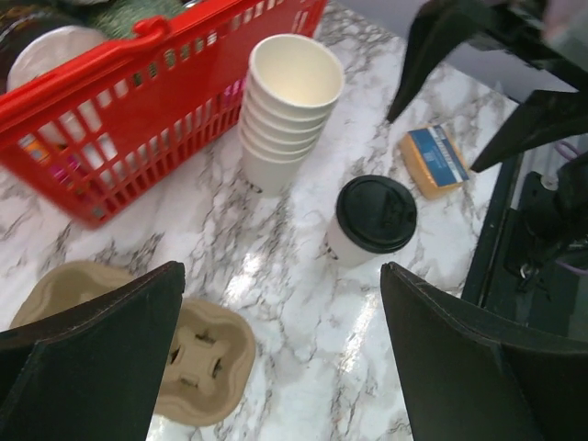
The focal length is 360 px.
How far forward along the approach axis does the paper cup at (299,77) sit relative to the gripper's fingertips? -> 26.9 centimeters
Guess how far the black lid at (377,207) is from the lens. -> 37.8 centimeters
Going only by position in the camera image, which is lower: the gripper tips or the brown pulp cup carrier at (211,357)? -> the brown pulp cup carrier at (211,357)
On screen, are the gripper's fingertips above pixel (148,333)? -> yes
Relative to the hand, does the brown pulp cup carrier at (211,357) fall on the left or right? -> left
